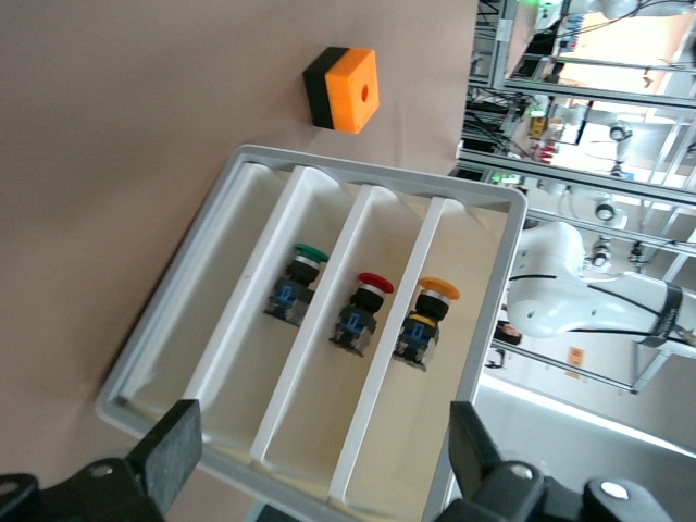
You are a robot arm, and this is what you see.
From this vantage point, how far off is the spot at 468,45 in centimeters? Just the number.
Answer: 117.4
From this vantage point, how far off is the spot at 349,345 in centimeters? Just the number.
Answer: 40.1
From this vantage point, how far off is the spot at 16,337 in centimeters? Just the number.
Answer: 29.1
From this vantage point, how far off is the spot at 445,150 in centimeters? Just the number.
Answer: 125.5
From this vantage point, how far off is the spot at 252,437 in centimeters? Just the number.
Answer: 34.9
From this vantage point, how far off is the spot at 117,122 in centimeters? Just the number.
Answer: 31.4
